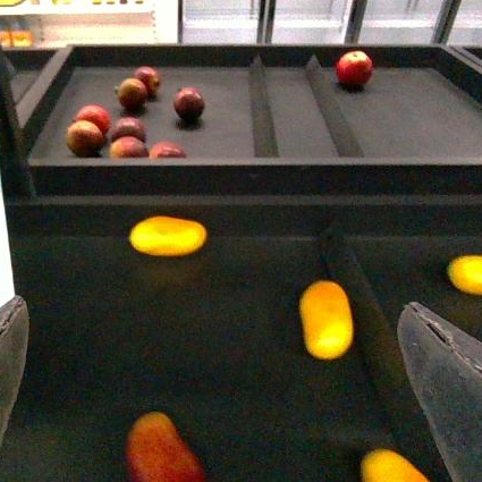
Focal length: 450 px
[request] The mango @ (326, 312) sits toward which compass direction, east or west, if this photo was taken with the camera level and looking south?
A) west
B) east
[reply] A
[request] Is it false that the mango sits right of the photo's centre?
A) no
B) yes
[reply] A
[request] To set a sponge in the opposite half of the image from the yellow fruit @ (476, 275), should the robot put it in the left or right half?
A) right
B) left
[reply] B
